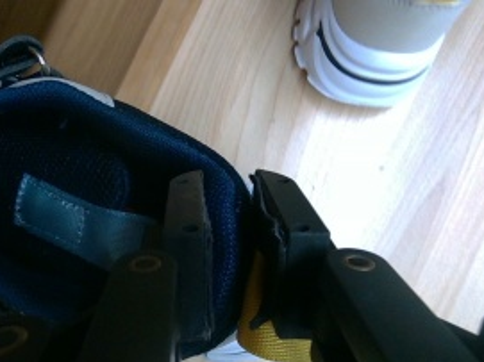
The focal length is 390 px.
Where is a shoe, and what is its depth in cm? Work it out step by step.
Location: (368, 40)
Opposite edges: (295, 53), (436, 53)
Size in pixels = 436 - 295 = 141 px
Real size ~ 7.5 cm
Depth = focal length * real size / size in pixels = 390 * 7.5 / 141 = 20.7 cm
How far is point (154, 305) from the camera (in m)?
0.066
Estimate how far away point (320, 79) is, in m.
0.223
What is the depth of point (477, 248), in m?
0.239
